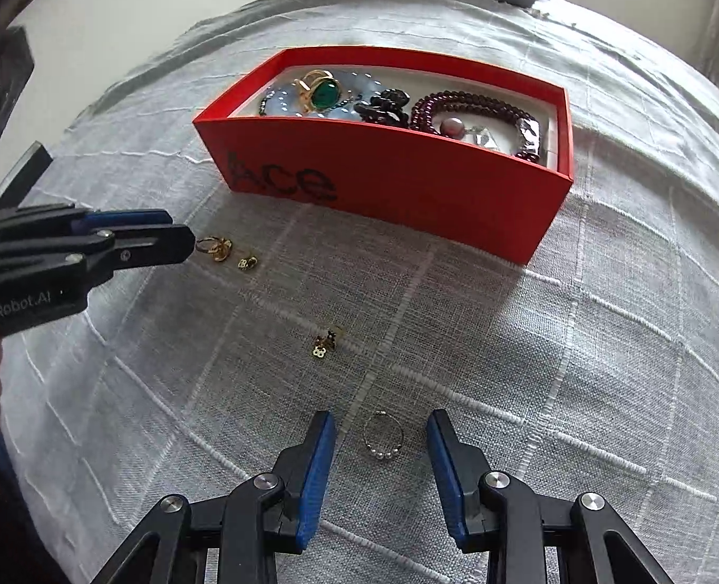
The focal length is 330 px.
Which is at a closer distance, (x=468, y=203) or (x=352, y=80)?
(x=468, y=203)

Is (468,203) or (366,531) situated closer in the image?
(366,531)

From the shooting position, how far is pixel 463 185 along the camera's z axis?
117mm

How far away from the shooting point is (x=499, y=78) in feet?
0.460

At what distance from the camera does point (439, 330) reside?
0.129 m

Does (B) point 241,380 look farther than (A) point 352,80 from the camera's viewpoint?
No

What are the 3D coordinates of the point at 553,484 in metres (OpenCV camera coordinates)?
(0.076, 0.073, 0.094)

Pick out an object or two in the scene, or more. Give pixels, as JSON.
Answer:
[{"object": "pearl ring", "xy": [383, 437]}]

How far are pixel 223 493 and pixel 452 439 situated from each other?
3.84 inches

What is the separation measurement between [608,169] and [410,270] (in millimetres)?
166

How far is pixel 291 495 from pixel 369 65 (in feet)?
0.707

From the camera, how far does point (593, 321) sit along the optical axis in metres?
0.122

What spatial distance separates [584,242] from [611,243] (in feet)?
0.067

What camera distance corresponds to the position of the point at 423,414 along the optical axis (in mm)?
115

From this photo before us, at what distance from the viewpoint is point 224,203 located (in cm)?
18.3

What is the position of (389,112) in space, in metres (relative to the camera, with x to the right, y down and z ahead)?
(0.011, -0.079, 0.126)

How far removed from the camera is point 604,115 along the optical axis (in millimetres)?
197

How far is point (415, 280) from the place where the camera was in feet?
0.461
